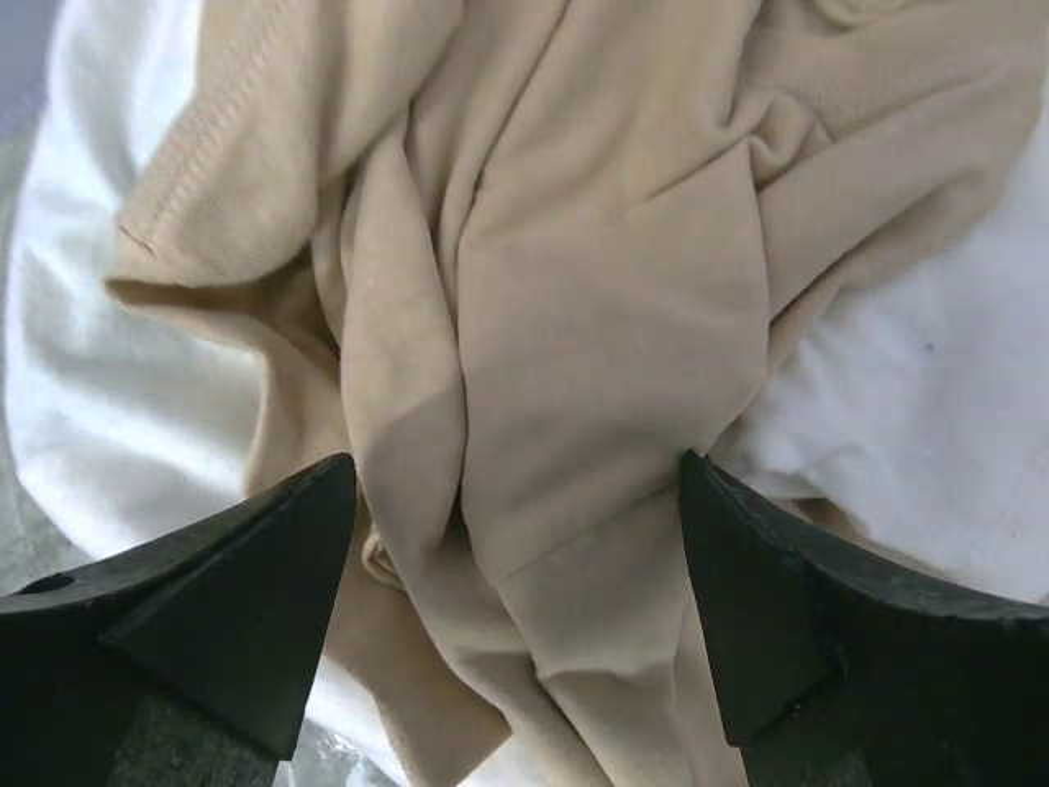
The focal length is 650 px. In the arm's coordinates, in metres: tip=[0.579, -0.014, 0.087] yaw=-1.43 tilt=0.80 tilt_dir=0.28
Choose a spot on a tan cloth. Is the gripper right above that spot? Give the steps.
Tan cloth: pixel (574, 213)
Where the gripper would land: (514, 470)
Gap right in the picture ≈ 0.013 m
Gap up in the picture ≈ 0.058 m
Picture right, in the arm's axes = (cos(yaw), sin(yaw)) = (cos(-1.43), sin(-1.43)) = (0.140, -0.990)
Picture up, in the arm's axes = (-sin(yaw), cos(yaw)) = (0.990, 0.140)
Move = gap right × picture right + gap up × picture up = 0.013 × (0.140, -0.990) + 0.058 × (0.990, 0.140) = (0.059, -0.005) m
New position = tip + move = (0.579, -0.014) + (0.059, -0.005) = (0.638, -0.019) m
Length of the move = √(0.059² + (-0.005)²) = 0.059 m
Lined up (within 0.02 m)? 0.059 ≥ 0.02, so no
